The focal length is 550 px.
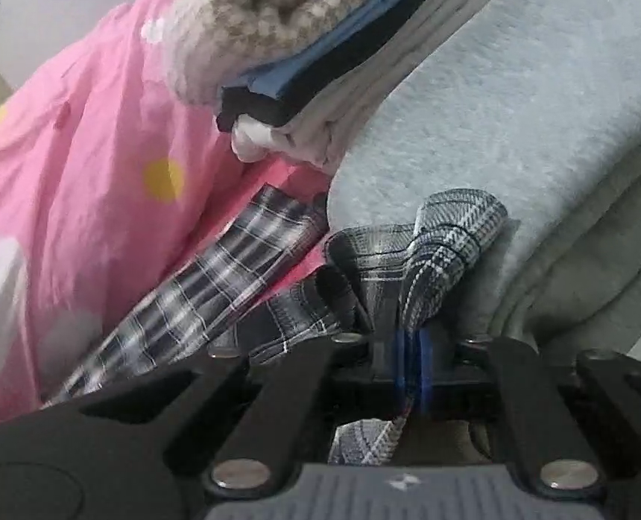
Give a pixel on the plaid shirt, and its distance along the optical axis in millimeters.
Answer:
(416,258), 125 millimeters

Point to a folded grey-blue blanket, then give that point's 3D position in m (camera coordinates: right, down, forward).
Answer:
[617,109], at (0.086, -0.042, 0.141)

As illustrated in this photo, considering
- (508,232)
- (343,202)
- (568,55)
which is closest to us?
(508,232)

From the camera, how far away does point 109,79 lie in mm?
676

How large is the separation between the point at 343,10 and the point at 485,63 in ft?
0.308

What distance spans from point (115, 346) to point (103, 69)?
0.369m

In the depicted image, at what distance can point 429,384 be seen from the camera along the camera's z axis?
94mm

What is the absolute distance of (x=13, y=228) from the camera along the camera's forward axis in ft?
1.908

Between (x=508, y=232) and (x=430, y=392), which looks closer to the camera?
(x=430, y=392)

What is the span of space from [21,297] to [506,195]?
574 mm

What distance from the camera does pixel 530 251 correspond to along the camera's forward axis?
12.9 centimetres

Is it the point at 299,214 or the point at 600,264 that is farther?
the point at 299,214

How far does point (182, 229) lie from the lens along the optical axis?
654mm

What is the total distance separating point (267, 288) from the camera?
0.423m

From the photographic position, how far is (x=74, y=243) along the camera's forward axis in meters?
0.585

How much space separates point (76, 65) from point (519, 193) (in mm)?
743

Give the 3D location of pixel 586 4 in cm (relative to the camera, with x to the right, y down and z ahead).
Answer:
(12.5, -12.1, 22.4)

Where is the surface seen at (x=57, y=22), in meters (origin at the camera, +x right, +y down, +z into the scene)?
(-1.300, -1.063, 2.277)

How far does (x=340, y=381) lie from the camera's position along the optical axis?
0.095 m
